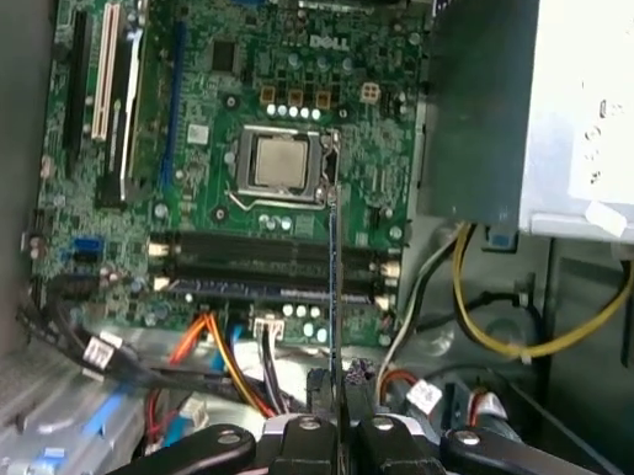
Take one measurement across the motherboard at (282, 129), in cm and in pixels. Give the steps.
Physical size: about 24.4 cm
Edges: (49, 101), (414, 145)
Size in pixels = sqrt((414 - 49)^2 + (145 - 101)^2) = 368 px
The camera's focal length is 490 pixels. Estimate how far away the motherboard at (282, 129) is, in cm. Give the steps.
Depth = focal length * physical size / size in pixels = 490 * 24.4 / 368 = 32.5 cm
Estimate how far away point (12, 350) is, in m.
0.308
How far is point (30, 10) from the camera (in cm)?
29.6
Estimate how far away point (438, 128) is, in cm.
30.9
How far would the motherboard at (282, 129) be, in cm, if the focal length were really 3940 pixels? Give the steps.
Depth = focal length * physical size / size in pixels = 3940 * 24.4 / 368 = 261.2 cm
